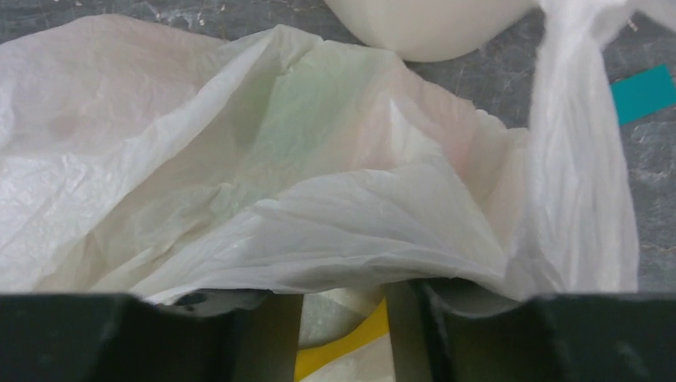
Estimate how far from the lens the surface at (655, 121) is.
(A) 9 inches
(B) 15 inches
A
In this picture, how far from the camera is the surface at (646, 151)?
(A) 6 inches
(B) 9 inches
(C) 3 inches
B
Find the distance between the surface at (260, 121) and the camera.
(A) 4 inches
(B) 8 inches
B
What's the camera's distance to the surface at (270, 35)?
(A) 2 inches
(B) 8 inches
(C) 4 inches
B
